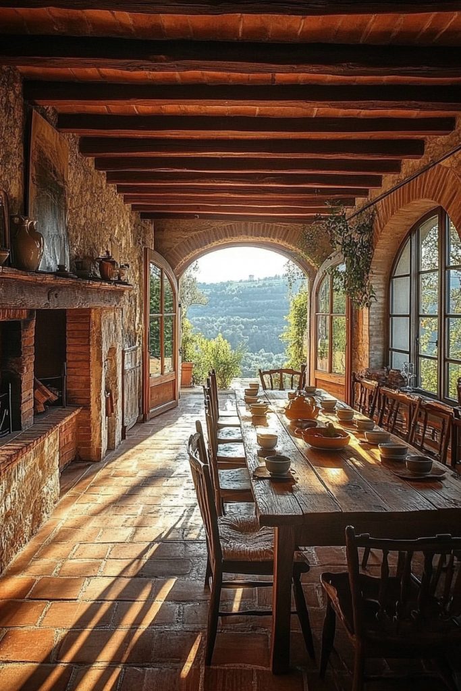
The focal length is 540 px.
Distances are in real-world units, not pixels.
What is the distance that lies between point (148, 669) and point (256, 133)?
11.3 feet

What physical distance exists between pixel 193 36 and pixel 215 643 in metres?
2.92

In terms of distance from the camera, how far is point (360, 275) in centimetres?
601

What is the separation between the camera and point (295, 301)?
9562 millimetres

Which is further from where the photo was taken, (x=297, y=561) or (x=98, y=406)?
(x=98, y=406)

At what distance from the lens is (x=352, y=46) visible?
9.44 ft

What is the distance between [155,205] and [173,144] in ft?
7.40

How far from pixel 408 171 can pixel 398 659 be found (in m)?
3.91

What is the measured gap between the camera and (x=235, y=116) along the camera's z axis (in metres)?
3.94

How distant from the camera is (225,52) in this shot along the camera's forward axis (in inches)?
112

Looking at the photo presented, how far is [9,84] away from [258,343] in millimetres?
15483

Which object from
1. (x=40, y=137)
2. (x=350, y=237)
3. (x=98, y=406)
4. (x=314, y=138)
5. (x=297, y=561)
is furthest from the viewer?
(x=350, y=237)

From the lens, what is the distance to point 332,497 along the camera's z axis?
2148 mm

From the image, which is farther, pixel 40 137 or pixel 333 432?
pixel 40 137

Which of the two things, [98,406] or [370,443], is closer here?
[370,443]

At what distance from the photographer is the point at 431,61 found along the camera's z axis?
2.89m

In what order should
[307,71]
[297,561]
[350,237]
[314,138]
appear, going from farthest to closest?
[350,237]
[314,138]
[307,71]
[297,561]

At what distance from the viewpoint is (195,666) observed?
7.04 feet

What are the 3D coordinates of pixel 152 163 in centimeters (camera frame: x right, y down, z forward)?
(-70, -164, 484)

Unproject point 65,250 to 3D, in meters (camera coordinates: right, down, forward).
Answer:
(-1.28, -0.74, 4.18)

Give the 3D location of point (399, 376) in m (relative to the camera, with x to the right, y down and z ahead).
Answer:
(1.66, 0.31, 5.25)

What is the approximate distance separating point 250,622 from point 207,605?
0.76 feet

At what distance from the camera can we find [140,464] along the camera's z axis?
508cm
